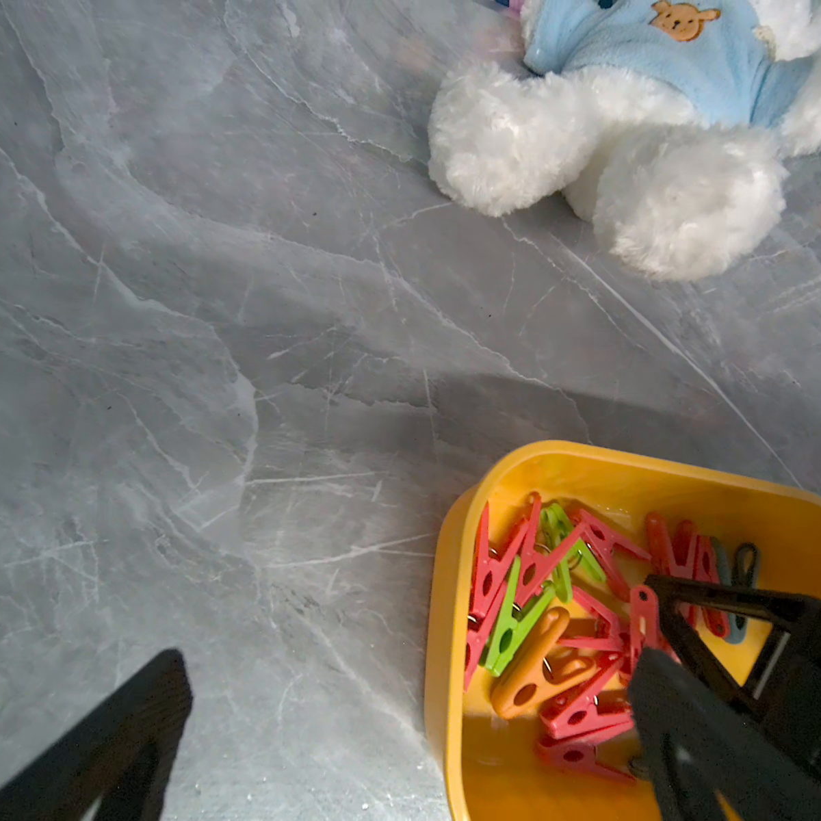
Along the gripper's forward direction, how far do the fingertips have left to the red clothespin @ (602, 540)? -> around 142 mm
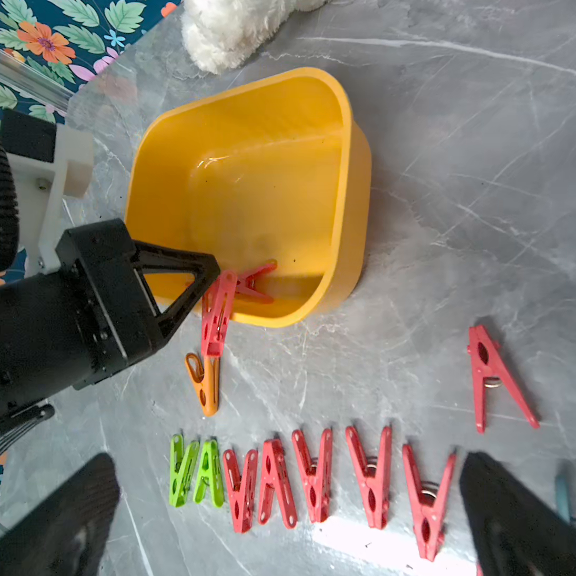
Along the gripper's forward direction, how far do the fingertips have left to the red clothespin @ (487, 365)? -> around 96 mm
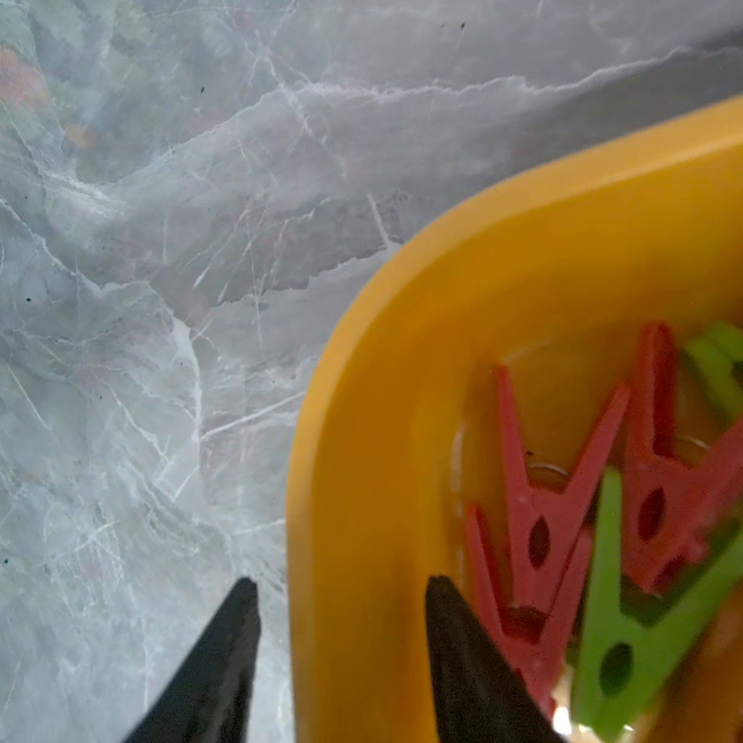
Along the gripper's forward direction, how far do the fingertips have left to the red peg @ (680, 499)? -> around 6 mm
